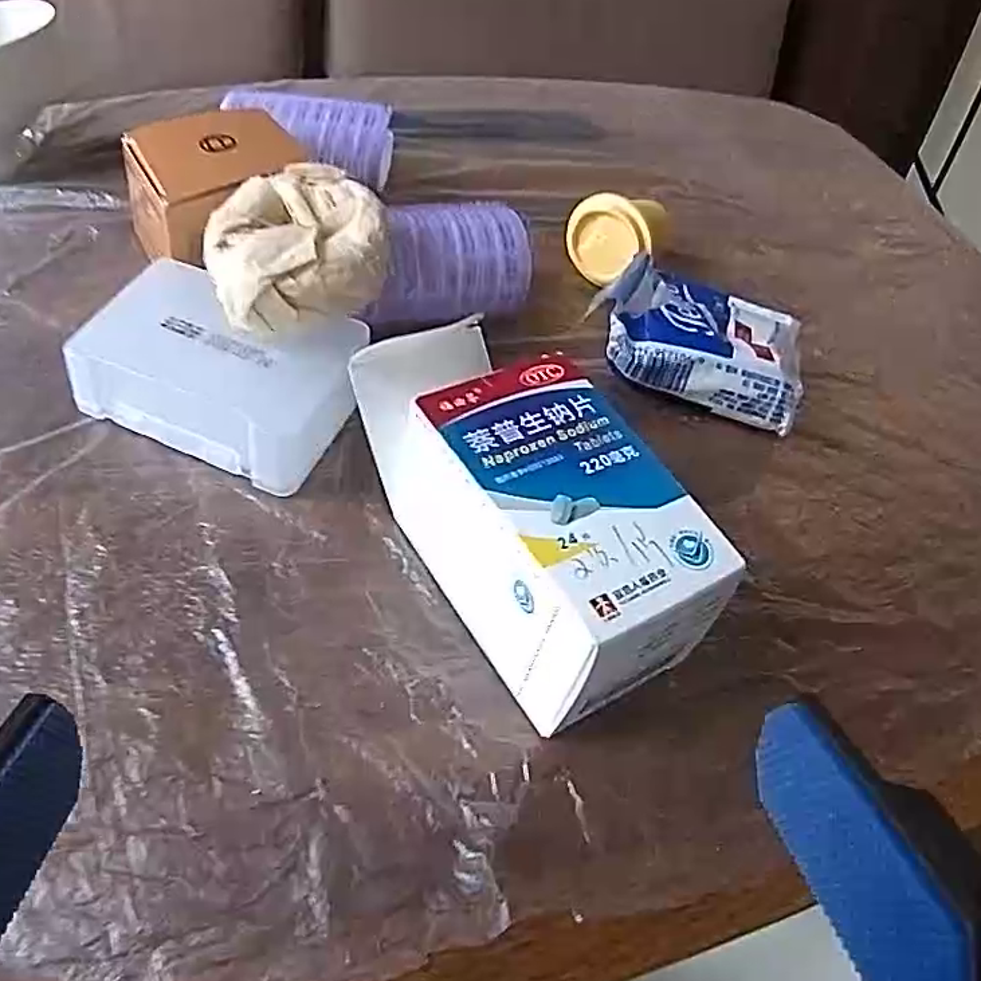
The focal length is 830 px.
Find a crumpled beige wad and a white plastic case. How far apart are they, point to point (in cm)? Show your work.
Crumpled beige wad: at (295, 251), depth ≈ 20.7 cm
White plastic case: at (208, 381), depth ≈ 21.2 cm
Gap in the image plane ≈ 4.1 cm
Depth gap = 21.2 - 20.7 = 0.5 cm
Total distance = √(gap in the image plane² + depth gap²) = √(4.1² + 0.5²) = 4.1 cm
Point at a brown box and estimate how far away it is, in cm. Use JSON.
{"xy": [208, 180], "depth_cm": 24.1}
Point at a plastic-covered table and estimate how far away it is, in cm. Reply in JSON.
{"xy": [20, 616], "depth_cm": 18.6}
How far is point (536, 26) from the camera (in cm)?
126.4
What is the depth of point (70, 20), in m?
1.081
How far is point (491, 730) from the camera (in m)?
0.181
